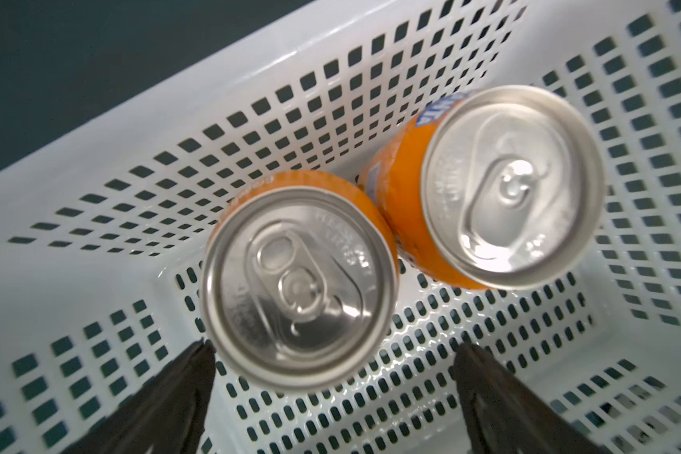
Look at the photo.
If the Fanta can located at 511,178 were picked up and set down at the basket located at 329,58, which way would it have moved across the image: left or right?
(A) left
(B) right
(A) left
Is the orange can located at 300,285 farther from the gripper's fingertips than 0.02 m, taking the shortest straight path?
(A) Yes
(B) No
(A) Yes
Choose down or up: on screen, which way is the orange can located at 300,285 from the Fanta can located at 511,178?
(A) down
(B) up
(A) down
Down or up in the picture: which way must the orange can located at 300,285 go to end up at the basket located at 329,58?
(A) down
(B) up
(B) up
do the fingertips overshoot the basket located at 329,58 when the gripper goes 0.02 m forward?
(A) Yes
(B) No
(B) No
